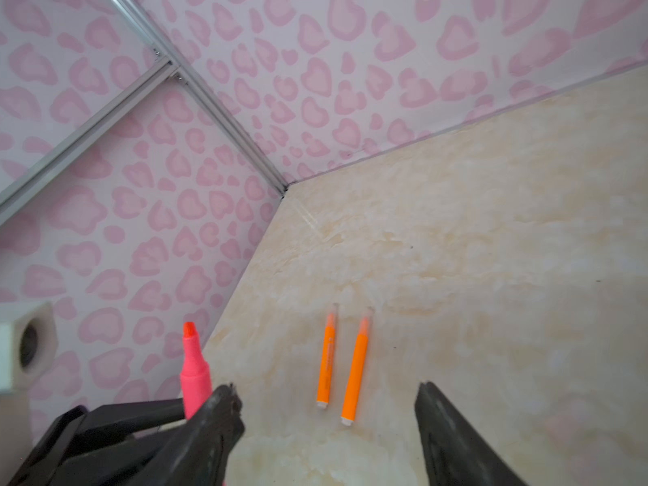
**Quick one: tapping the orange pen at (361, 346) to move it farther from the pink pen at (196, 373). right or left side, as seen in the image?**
Left

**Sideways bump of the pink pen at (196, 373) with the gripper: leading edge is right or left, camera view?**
Left

